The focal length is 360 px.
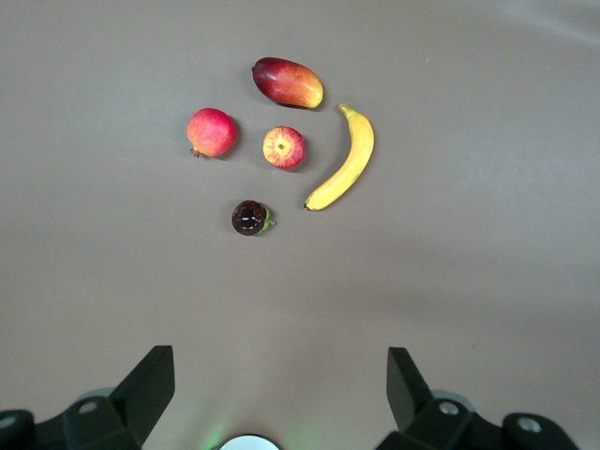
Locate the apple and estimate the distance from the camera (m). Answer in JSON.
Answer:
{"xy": [283, 146], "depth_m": 0.585}

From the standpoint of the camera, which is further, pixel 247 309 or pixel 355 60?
pixel 247 309

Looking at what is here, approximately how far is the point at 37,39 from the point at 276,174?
479 millimetres

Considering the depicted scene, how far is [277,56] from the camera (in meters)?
0.625

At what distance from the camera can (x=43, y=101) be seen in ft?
2.130

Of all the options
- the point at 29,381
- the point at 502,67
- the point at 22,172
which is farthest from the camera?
the point at 29,381

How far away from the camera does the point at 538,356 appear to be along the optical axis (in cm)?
68.5

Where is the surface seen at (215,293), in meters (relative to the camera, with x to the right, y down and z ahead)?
(-0.167, 0.123, 0.690)

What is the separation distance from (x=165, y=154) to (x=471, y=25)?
57.3 cm

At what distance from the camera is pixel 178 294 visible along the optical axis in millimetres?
693

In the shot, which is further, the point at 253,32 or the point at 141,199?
the point at 141,199

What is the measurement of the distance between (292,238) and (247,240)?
3.29 inches

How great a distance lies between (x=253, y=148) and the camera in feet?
2.132

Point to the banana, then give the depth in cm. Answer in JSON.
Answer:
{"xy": [357, 157], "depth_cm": 61.2}

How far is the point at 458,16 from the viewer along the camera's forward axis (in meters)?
0.604

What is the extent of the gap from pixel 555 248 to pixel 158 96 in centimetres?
76.5

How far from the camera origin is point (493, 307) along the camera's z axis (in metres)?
0.674

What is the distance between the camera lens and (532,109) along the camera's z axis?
62.2 centimetres

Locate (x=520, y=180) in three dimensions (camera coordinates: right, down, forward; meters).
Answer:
(0.386, -0.086, 0.640)
